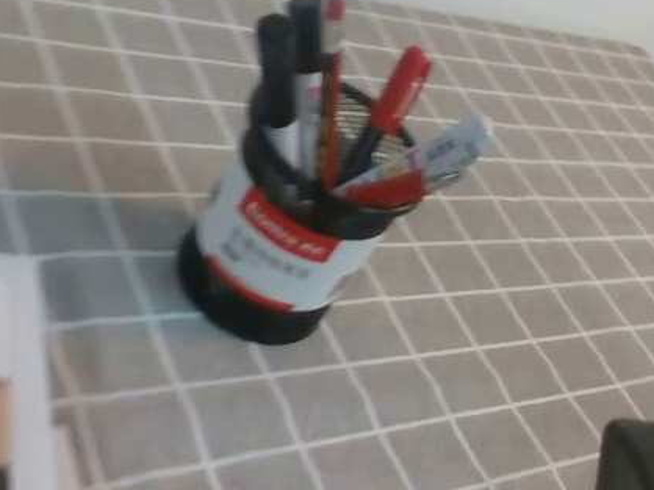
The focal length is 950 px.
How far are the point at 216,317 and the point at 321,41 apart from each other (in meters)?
0.136

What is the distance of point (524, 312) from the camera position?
0.572 m

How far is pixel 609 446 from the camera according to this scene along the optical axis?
0.113 m

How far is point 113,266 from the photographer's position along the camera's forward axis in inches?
17.61

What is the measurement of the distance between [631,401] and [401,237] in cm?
16.5

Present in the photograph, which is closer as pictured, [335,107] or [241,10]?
[335,107]

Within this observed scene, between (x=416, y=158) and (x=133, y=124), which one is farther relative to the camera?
(x=133, y=124)

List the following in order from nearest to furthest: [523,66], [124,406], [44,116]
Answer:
1. [124,406]
2. [44,116]
3. [523,66]

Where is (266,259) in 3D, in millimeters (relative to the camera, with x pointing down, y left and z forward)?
(6, 27, 419)

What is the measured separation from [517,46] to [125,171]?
17.87 inches

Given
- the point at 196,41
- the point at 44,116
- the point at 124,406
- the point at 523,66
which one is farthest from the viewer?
the point at 523,66

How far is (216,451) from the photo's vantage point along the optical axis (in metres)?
0.400

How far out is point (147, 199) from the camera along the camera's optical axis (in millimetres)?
491

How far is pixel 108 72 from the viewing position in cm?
55.1

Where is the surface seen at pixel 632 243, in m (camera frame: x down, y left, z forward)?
(-0.001, -0.219, 0.689)

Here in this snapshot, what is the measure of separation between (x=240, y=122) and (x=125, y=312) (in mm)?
182

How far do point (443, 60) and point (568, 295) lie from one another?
9.51 inches

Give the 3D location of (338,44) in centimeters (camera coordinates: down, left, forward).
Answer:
(-8.7, -0.5, 41.6)

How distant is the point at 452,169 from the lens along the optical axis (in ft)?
1.357

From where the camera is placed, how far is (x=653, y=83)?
919 mm

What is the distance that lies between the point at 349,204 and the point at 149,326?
11.0 cm

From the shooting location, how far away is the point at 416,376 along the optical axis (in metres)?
0.489
